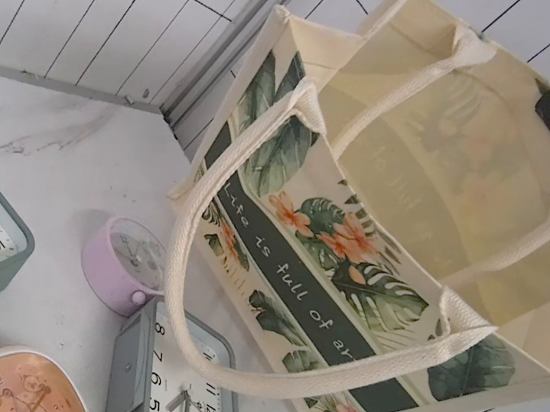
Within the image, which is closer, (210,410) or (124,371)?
(124,371)

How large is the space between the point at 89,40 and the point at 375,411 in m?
0.476

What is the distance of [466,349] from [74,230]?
1.011ft

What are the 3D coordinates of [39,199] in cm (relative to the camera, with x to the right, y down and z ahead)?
(-20.3, -0.8, 42.4)

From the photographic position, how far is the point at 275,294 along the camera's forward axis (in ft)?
1.368

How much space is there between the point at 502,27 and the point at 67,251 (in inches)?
20.19

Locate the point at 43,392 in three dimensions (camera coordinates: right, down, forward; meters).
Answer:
(-0.132, 0.101, 0.269)

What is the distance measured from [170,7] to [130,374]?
450 millimetres

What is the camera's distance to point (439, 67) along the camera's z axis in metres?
0.438

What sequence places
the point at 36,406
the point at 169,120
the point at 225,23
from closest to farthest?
the point at 36,406 → the point at 225,23 → the point at 169,120

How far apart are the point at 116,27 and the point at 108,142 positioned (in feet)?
0.423

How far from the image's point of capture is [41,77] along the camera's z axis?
58.4 cm

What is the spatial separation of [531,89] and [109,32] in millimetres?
415

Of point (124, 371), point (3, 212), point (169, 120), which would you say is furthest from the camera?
point (169, 120)

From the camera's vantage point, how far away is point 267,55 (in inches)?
16.03

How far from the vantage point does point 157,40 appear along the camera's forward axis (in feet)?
2.259

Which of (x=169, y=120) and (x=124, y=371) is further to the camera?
(x=169, y=120)

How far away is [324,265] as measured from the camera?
1.260ft

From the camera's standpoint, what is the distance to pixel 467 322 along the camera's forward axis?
33.2cm

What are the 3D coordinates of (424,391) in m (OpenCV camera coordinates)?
(0.098, 0.122, 0.381)

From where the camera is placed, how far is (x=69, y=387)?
284 mm

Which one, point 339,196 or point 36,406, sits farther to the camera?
point 339,196

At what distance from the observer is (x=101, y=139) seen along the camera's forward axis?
0.571 metres
